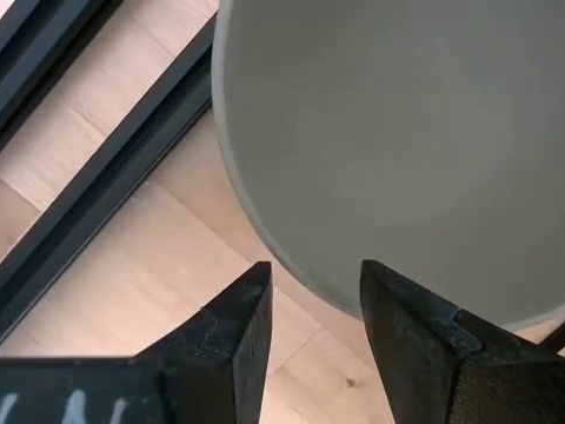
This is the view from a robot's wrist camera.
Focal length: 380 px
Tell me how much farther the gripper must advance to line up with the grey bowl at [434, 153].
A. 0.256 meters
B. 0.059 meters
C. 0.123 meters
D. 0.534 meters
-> B
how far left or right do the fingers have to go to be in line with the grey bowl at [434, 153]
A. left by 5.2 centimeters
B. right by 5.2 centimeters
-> B
